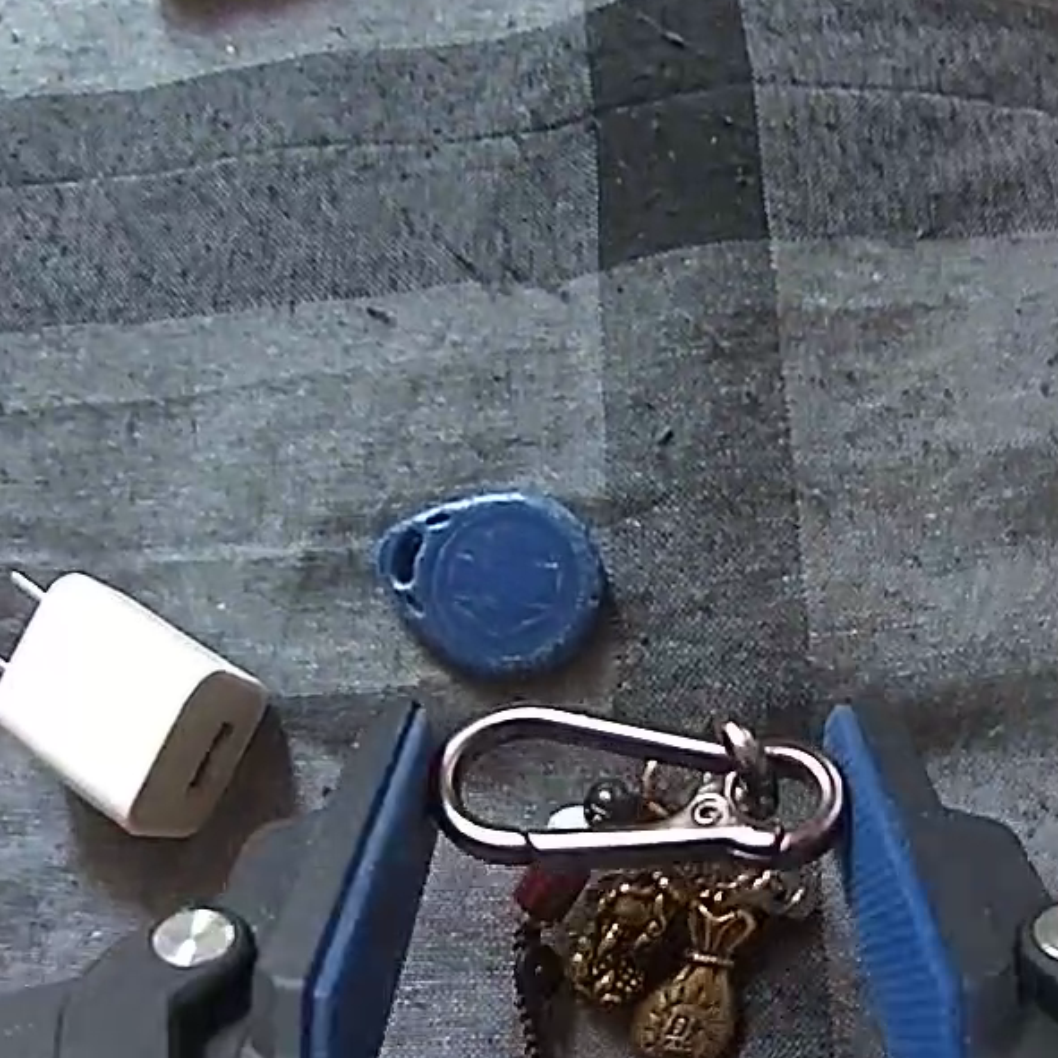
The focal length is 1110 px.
The small white plug adapter at (x=122, y=706) is at a depth of fourteen centimetres.
Of the blue key fob and the grey plaid bedspread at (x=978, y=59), the camera is closer to the blue key fob.
The estimated width of the blue key fob is three centimetres.
